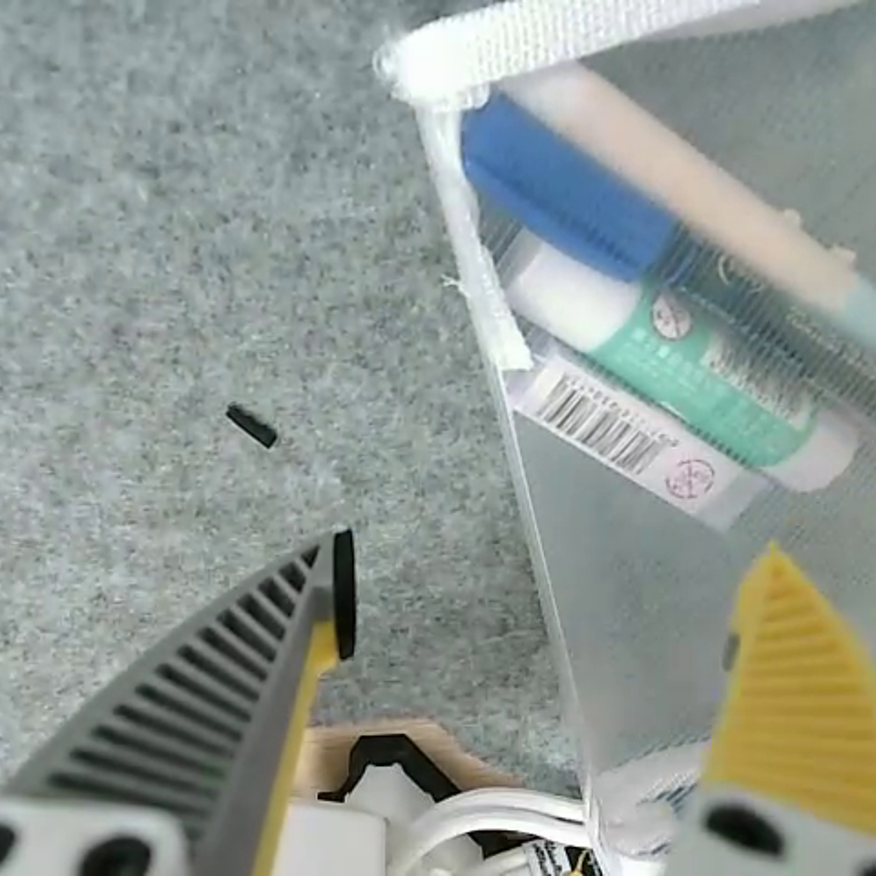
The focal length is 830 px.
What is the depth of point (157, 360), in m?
0.180
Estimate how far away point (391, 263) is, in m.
0.169
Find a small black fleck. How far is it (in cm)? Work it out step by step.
Pixel: (254, 426)
Edges: (228, 407), (274, 441)
Size in the image = sqrt((274 - 228)**2 + (441 - 407)**2) = 57 px
Physical size ~ 1.3 cm
Depth = focal length * physical size / size in the image = 830 * 1.3 / 57 = 18.9 cm
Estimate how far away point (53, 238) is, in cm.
16.8
